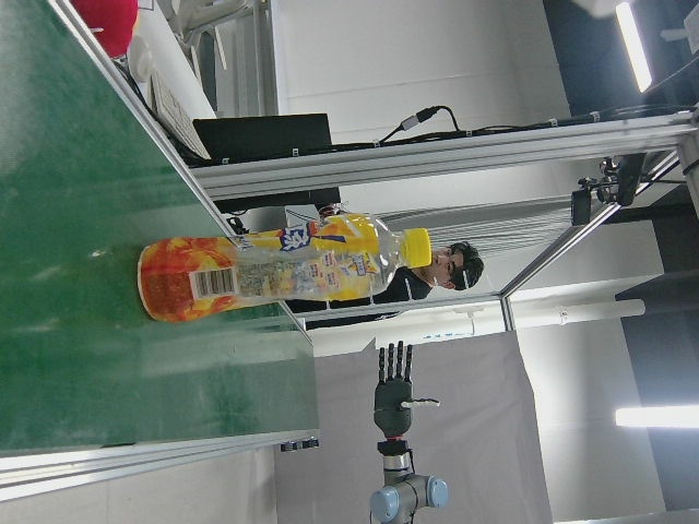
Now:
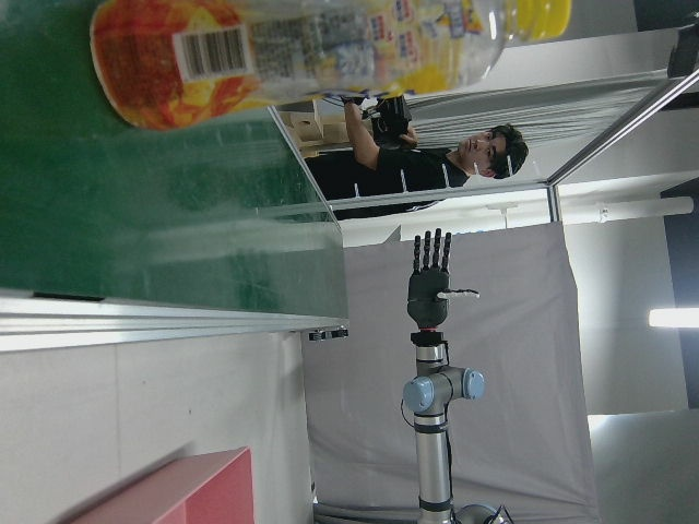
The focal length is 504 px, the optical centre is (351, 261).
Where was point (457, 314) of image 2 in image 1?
[423, 421]
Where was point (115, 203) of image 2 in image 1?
[146, 377]
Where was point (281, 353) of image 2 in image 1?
[253, 464]
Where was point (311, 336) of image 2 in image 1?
[283, 447]
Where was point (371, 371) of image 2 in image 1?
[342, 481]
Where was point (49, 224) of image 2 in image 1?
[114, 401]
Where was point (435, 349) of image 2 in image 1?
[401, 458]
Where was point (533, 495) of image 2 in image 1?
out of view
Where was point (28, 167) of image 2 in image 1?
[107, 369]
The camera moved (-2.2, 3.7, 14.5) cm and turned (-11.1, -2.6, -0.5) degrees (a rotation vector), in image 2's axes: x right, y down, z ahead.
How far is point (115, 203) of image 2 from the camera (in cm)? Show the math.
Same point in image 1: (146, 377)
Lens distortion: small
Corrected for the turn = (146, 377) rotated by (11.1, 2.6, 0.5) degrees = (176, 275)
Shift in y = 275 − 203 = 72 px
Pixels from centre = 275 − 261 = 14 px
Depth = (focal length × move down − pixels from centre × move ahead) / shift = (504 × 3.7 − 14 × 14.5) / 72 = (1864.8 − 203) / 72 = 1661.8 / 72 = 23.1 cm
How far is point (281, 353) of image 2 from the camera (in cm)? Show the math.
Same point in image 1: (253, 464)
Lens distortion: small
Corrected for the turn = (253, 464) rotated by (11.1, 2.6, 0.5) degrees = (280, 356)
Shift in y = 356 − 353 = 3 px, too small to triangulate
Depth by eye ≈ 144.1 cm
